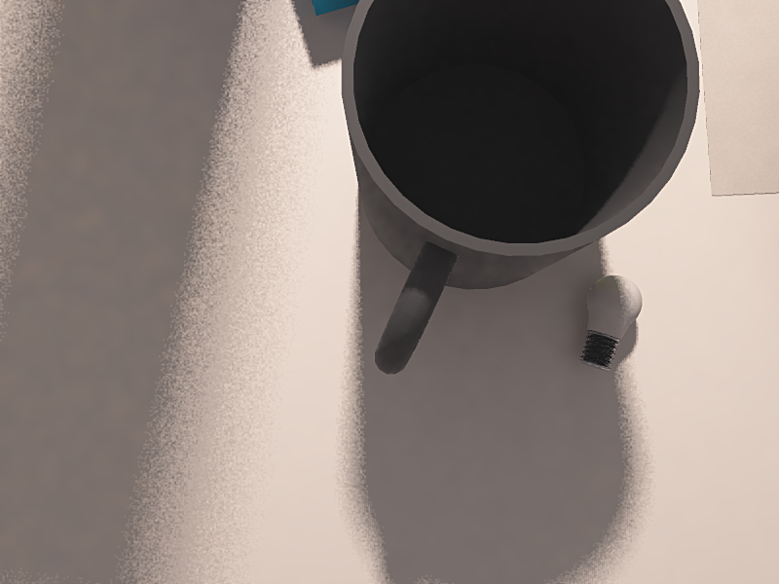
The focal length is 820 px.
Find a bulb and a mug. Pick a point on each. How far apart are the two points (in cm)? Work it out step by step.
Bulb: pixel (609, 318), depth ≈ 28.8 cm
Mug: pixel (508, 134), depth ≈ 30.6 cm
Gap in the image plane ≈ 7.6 cm
Depth gap = 30.6 - 28.8 = 1.8 cm
Total distance = sqrt(gap in the image plane^2 + depth gap^2) = sqrt(7.6^2 + 1.8^2) = 7.8 cm
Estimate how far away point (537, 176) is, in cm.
30.5
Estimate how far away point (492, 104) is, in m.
0.306
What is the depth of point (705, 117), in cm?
31.0
